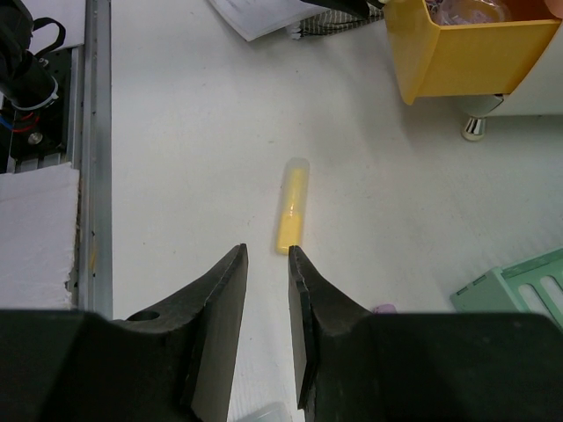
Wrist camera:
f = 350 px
[request] Width of the yellow highlighter at pixel [290, 229] please. [centimeters] Format: JSON
[reply] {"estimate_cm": 2.5}
[request] Depth estimate for the yellow highlighter at pixel [290, 229], please. [centimeters] Format: JSON
[reply] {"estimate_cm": 35.6}
